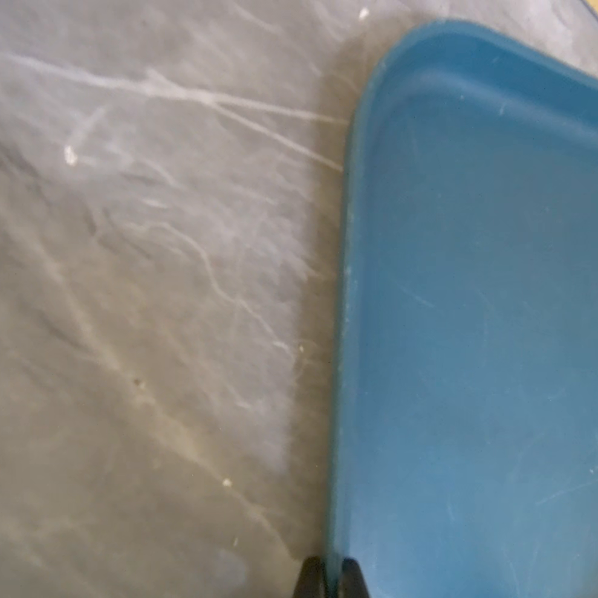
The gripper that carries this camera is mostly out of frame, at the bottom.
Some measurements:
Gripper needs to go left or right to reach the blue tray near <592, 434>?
Right.
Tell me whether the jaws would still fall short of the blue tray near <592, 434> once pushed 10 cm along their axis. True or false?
False.
